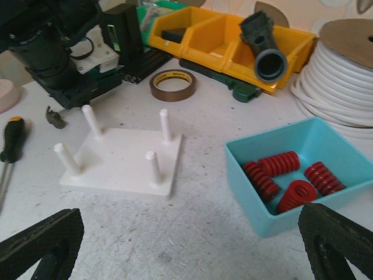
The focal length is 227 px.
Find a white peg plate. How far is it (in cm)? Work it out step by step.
Position in the image: (119, 164)
Opposite edges: (54, 145), (179, 155)
Apparent size = sqrt((179 - 54)^2 + (155 - 145)^2) = 125 px
Real size: about 16.9 cm
Distance from the camera = focal length * real size / apparent size = 227 * 16.9 / 125 = 30.7 cm
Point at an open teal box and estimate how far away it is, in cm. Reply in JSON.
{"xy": [265, 219], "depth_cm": 22.2}
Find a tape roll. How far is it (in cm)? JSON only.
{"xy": [173, 85], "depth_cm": 50.1}
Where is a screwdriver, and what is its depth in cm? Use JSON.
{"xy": [11, 137], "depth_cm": 37.6}
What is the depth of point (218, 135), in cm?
38.8
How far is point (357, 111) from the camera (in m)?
0.36
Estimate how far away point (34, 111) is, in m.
0.45
